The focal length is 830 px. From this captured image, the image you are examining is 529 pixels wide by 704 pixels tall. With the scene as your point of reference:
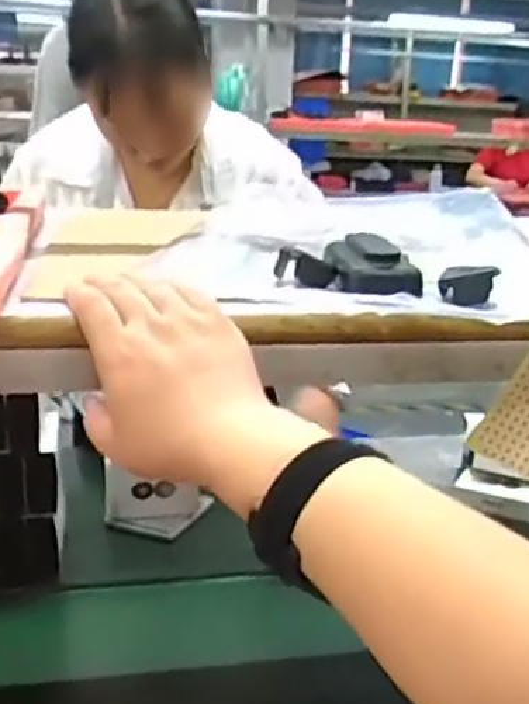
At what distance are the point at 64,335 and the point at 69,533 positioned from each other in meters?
0.714

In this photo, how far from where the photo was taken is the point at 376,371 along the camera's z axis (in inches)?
20.06

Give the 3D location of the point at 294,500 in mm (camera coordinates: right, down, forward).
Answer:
(14, 67, 365)

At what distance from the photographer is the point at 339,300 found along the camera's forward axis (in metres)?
0.516

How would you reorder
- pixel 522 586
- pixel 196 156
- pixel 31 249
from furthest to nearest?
pixel 196 156
pixel 31 249
pixel 522 586

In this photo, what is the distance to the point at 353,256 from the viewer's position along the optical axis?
1.756 ft

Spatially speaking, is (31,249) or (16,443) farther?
(16,443)

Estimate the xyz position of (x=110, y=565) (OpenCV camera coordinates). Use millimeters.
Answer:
(-209, 291, 1110)

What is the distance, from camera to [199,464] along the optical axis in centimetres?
40.1

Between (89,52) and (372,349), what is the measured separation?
0.641m

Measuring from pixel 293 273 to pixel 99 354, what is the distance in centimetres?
16.2

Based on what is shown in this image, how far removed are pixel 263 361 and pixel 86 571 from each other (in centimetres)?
72.7

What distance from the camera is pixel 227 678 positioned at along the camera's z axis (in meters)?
0.901

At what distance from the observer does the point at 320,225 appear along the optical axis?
0.771 m

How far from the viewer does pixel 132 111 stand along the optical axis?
97.5 cm

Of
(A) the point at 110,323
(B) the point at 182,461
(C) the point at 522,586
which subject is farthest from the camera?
(A) the point at 110,323

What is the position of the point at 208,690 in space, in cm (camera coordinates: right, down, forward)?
(-6.3, 38.1, 90.4)

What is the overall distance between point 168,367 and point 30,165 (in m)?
0.899

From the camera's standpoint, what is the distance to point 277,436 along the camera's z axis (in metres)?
0.390

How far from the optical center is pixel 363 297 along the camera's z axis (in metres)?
0.509

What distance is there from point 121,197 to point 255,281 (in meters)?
0.684

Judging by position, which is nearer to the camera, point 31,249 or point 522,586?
point 522,586
